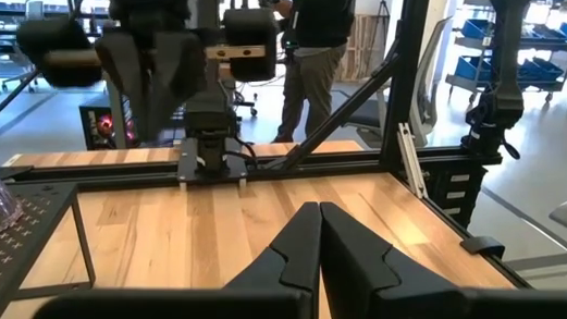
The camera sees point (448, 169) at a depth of 0.812m.
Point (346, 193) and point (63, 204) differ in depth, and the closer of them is point (63, 204).
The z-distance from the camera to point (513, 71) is 0.767m.
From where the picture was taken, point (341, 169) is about 0.755m away.
